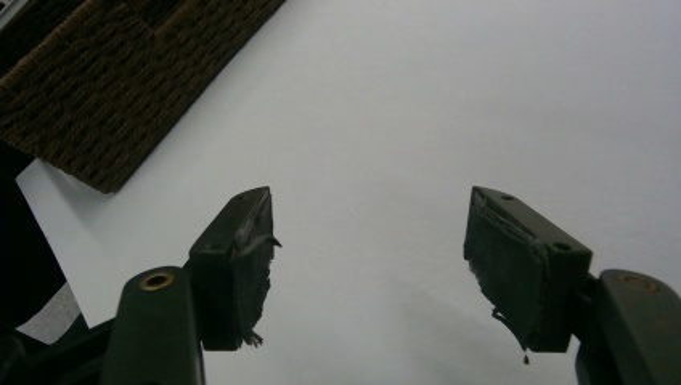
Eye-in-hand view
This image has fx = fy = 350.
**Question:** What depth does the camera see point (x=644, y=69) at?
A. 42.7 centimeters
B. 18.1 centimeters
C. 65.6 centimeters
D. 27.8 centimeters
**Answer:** B.

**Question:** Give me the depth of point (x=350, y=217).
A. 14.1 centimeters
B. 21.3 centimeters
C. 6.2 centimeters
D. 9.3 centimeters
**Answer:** B.

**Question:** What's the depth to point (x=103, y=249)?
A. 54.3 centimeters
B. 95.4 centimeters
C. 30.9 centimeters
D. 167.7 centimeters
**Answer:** C.

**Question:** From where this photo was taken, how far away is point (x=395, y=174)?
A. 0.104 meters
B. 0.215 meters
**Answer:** B.

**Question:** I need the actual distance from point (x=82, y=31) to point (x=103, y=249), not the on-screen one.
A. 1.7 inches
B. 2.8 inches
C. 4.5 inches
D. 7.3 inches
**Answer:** D.

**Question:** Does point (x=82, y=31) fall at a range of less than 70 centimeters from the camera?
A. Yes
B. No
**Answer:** A.

